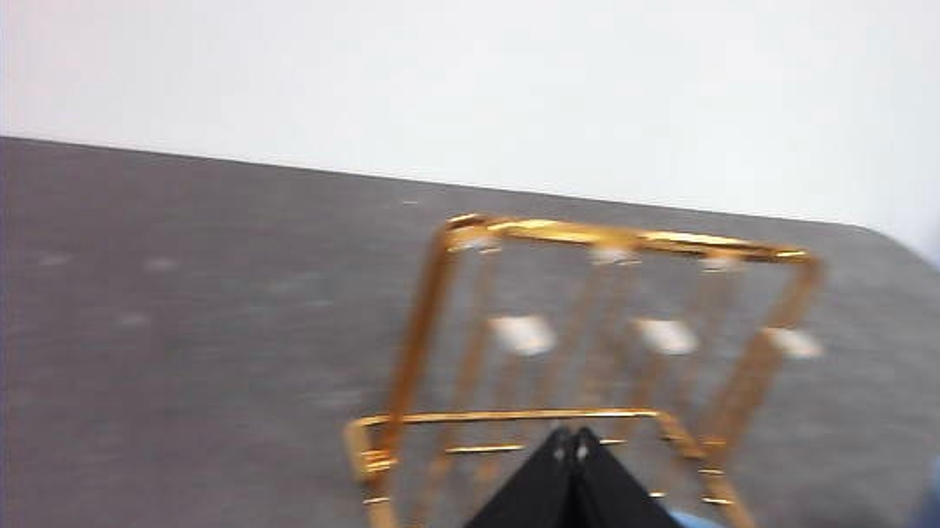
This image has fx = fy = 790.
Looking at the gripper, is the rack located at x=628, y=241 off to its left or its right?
right

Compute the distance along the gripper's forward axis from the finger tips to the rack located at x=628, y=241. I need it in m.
0.255

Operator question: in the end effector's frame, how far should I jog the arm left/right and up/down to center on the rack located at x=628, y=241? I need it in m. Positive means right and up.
0.028, -0.039

